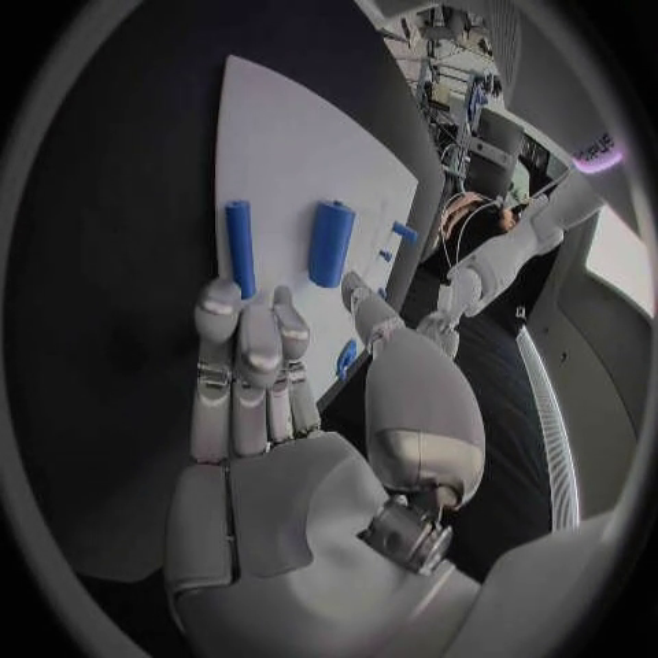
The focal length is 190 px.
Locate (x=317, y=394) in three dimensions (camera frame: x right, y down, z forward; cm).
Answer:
(-1.4, 10.7, 36.3)

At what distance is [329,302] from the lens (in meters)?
0.238

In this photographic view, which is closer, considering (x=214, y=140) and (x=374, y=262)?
(x=214, y=140)

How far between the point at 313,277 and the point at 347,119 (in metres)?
0.122

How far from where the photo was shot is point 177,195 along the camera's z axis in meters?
0.069

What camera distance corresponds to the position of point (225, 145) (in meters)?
0.073

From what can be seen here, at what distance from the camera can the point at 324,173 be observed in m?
0.136

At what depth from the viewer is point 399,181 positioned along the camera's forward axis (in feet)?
0.810

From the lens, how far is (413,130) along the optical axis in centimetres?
21.4

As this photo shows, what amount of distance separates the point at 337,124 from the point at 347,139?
0.018m

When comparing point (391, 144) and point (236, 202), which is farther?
point (391, 144)

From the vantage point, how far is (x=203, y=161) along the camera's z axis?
2.80 inches

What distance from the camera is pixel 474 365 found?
1.290m

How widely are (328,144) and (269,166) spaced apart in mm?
59

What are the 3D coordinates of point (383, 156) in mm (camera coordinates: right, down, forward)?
(73, -170, 187)

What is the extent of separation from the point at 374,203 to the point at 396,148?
0.268 ft

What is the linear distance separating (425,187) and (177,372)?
0.537m

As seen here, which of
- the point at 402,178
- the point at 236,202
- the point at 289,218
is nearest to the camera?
the point at 236,202

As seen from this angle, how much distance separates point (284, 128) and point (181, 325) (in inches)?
4.89

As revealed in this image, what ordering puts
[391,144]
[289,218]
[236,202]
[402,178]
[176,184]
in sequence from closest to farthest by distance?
[176,184] < [236,202] < [289,218] < [391,144] < [402,178]

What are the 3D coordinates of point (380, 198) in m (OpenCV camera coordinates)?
(0.075, -0.140, 0.221)

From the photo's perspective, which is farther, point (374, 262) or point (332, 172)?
point (374, 262)

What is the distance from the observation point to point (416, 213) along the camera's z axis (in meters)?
0.386
